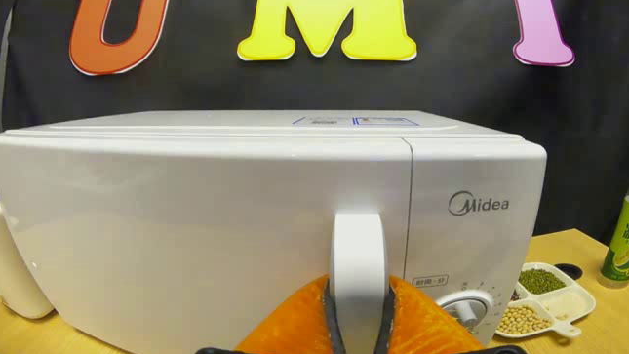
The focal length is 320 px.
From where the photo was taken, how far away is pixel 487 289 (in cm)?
14.3

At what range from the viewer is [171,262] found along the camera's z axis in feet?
0.507

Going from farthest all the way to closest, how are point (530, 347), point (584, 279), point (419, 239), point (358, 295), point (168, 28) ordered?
point (168, 28)
point (584, 279)
point (530, 347)
point (419, 239)
point (358, 295)

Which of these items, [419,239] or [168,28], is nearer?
[419,239]

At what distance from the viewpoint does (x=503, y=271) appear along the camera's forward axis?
140mm

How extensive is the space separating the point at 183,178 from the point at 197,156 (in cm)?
1.5

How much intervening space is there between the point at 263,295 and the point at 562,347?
12.10 inches

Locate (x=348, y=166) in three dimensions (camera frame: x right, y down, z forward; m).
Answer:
(0.014, -0.005, 0.132)

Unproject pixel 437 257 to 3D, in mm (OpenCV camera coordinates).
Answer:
(58, 47, 140)

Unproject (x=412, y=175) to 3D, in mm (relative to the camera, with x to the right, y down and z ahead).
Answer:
(42, 0, 131)

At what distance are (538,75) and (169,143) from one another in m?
0.701

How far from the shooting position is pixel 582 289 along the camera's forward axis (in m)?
0.255

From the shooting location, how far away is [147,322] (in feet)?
0.566

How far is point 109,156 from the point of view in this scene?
0.462 ft

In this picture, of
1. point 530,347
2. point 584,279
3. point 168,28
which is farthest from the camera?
point 168,28

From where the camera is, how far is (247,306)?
6.21 inches

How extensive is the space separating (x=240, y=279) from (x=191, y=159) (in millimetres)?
73

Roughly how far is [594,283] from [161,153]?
503 millimetres

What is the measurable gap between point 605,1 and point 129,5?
1193 mm

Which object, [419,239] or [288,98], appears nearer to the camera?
[419,239]

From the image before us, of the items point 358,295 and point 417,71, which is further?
point 417,71

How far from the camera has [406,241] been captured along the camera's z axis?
13.9 centimetres

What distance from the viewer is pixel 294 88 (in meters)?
0.573
